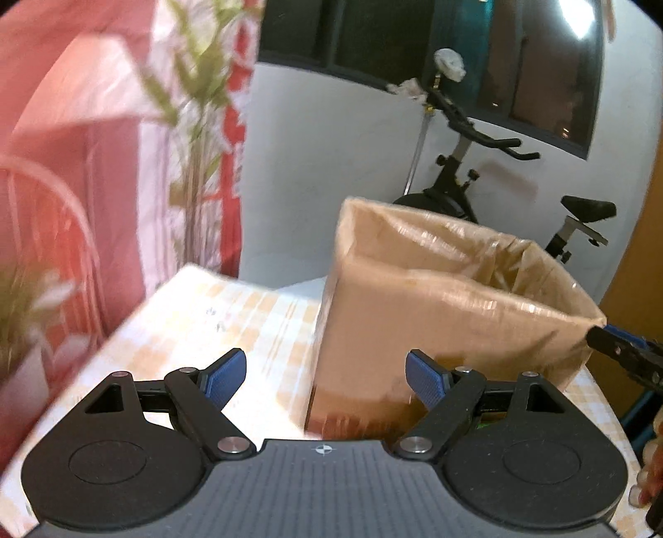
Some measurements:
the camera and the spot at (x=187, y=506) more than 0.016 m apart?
Yep.
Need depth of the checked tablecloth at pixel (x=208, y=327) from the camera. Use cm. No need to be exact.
45 cm.
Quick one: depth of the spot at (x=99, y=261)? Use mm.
374 mm.
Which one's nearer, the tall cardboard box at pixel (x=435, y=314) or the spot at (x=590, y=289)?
The tall cardboard box at pixel (x=435, y=314).
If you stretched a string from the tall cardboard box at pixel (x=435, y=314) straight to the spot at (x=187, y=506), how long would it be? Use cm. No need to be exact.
22 cm.
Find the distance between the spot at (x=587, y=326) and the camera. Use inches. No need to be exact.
8 in.
